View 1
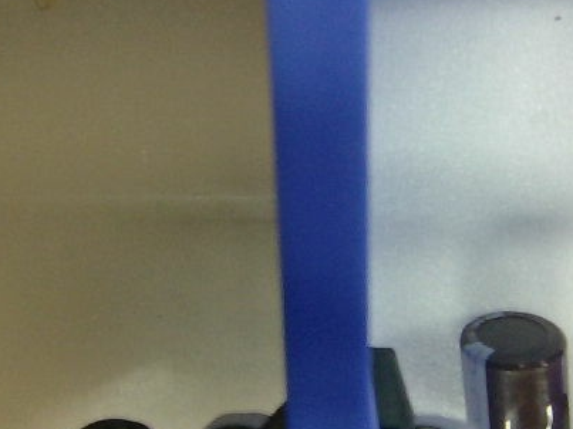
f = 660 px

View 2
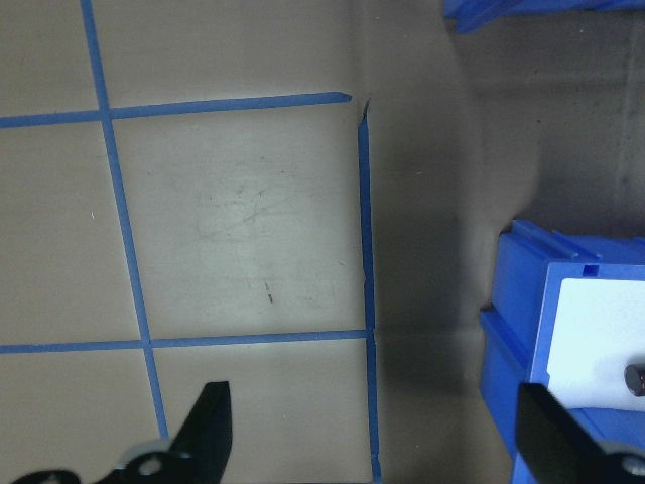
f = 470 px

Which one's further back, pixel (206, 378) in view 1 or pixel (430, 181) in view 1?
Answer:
pixel (206, 378) in view 1
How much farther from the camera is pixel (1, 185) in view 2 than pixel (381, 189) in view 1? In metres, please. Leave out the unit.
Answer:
0.253
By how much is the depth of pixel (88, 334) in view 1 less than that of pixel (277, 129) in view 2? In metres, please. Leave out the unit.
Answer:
0.181
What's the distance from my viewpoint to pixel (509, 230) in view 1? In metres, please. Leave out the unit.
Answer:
0.207
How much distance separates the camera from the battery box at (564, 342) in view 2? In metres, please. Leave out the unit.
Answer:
0.450
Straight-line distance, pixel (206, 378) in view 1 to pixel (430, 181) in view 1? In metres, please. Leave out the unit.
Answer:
0.119
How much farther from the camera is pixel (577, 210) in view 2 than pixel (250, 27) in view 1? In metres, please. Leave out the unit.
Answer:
0.231
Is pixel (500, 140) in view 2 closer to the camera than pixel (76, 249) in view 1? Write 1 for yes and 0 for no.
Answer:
0
